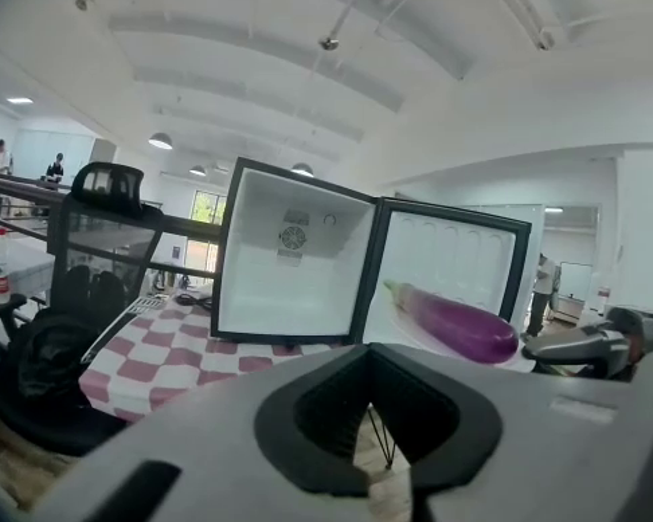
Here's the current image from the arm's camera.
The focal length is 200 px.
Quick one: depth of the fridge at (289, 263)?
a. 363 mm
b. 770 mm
b. 770 mm
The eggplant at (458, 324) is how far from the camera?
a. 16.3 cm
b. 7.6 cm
a. 16.3 cm
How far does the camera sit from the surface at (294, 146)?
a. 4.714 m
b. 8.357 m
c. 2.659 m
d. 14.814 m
a. 4.714 m
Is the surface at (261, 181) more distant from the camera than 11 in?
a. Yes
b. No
a. Yes
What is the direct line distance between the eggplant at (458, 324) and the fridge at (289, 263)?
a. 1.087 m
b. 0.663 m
b. 0.663 m
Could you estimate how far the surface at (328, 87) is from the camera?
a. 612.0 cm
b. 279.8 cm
b. 279.8 cm
